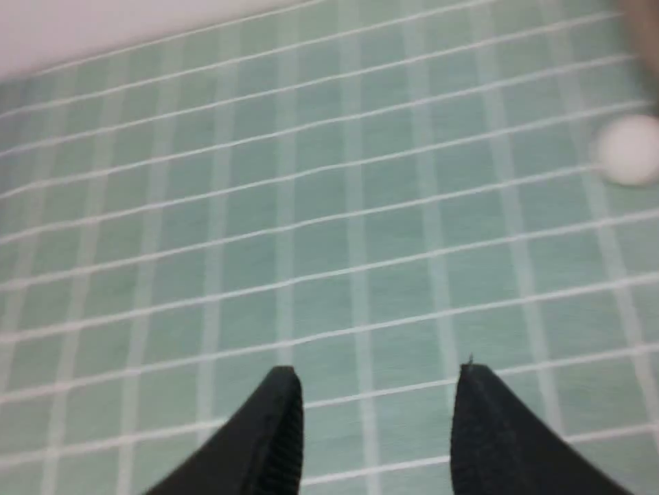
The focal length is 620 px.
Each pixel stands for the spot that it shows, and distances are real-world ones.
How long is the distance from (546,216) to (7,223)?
41.2 cm

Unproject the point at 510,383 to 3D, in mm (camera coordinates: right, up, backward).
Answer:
(95, -71, -320)

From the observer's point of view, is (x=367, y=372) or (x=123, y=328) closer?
(x=367, y=372)

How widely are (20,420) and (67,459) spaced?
0.051m

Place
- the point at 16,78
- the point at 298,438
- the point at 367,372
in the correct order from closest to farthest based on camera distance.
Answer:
the point at 298,438, the point at 367,372, the point at 16,78

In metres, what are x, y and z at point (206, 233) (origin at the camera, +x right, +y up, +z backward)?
(-0.086, 0.010, -0.444)

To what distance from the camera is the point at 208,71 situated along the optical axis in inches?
20.38

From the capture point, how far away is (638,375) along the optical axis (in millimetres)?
303

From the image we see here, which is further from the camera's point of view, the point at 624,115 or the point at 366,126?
the point at 366,126

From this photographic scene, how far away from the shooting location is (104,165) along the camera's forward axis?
0.511m

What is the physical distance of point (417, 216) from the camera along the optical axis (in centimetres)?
38.2

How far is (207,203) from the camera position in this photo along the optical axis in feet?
1.493

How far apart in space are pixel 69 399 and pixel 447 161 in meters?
0.294

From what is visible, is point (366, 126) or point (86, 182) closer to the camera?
point (366, 126)

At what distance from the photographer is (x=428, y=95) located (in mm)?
423

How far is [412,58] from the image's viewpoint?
0.442m

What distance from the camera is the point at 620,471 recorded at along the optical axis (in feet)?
0.947

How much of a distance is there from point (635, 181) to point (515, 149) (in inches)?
2.82

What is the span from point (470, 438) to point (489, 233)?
273mm

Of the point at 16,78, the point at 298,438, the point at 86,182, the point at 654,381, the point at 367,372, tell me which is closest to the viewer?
the point at 298,438

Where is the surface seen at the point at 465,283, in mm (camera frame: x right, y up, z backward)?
(78, -21, -352)

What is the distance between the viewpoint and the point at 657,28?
15.11 inches

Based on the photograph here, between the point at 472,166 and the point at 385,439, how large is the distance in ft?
0.571
